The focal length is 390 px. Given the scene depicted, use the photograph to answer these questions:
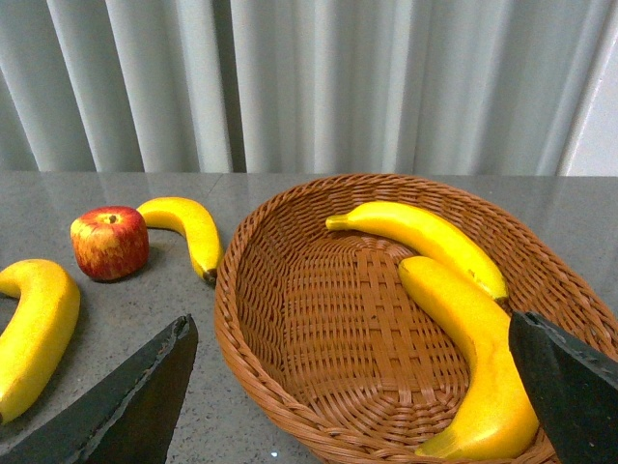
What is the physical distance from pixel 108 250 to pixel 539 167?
0.64 meters

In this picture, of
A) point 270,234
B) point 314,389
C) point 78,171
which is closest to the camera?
point 314,389

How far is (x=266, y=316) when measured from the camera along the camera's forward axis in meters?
0.30

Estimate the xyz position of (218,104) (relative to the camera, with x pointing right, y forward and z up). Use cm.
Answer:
(-14.1, 59.2, 20.4)

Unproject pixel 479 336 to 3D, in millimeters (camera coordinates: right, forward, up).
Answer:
(111, 250, -66)

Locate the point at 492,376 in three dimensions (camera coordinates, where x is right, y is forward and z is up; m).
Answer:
(0.104, 0.217, -0.080)

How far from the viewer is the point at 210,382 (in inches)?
10.80

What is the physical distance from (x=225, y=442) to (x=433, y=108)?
57.7cm

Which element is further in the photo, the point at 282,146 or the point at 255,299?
the point at 282,146

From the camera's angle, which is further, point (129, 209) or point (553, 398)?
point (129, 209)

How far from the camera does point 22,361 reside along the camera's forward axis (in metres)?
0.25

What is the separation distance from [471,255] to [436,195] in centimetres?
9.8

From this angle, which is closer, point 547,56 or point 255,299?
point 255,299

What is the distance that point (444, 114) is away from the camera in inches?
24.77

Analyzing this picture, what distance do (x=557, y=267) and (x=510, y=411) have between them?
0.463 feet

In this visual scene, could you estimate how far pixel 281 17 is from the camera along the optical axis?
558 millimetres

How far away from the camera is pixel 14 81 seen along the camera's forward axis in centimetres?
59.0

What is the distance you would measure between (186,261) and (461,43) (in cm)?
50.2

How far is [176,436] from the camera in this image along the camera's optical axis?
0.24m

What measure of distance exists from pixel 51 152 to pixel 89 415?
0.73 m

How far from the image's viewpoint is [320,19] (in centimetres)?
53.1

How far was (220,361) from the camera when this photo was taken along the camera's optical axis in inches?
11.47

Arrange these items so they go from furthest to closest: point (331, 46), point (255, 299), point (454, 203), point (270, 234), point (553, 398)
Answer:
point (331, 46) → point (454, 203) → point (270, 234) → point (255, 299) → point (553, 398)
